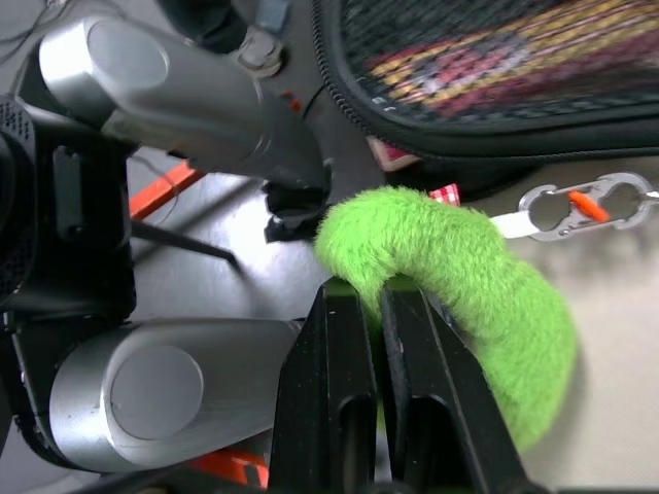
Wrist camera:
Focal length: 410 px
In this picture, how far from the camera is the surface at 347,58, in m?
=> 0.162 meters.
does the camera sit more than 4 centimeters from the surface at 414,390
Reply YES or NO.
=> YES.
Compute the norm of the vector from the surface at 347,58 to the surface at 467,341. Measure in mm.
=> 120 millimeters.
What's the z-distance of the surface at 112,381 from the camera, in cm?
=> 20.4 centimeters.
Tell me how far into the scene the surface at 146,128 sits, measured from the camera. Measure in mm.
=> 264 millimeters.
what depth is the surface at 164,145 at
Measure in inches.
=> 11.6 inches.
